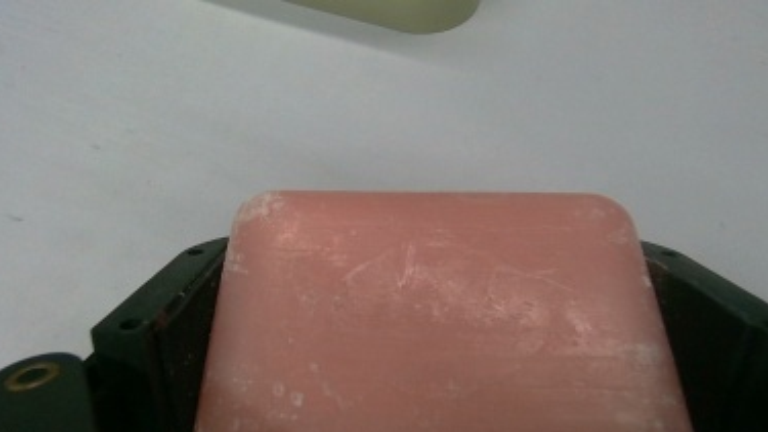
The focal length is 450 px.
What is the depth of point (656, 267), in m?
0.080
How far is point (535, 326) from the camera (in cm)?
6.7
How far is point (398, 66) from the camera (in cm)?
14.0
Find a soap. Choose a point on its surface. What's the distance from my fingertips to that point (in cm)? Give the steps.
Where the fingertips would meet: at (421, 271), depth ≈ 11.2 cm
Soap: at (439, 357), depth ≈ 6.5 cm
Ahead = object depth - fingertip depth = 6.5 - 11.2 = -4.7 cm
Right of the fingertips ≈ -0.1 cm
Down from the fingertips ≈ 1.0 cm
Total distance = √(ahead² + right² + down²) = √((-4.7)² + (-0.1)² + 1.0²) = 4.8 cm
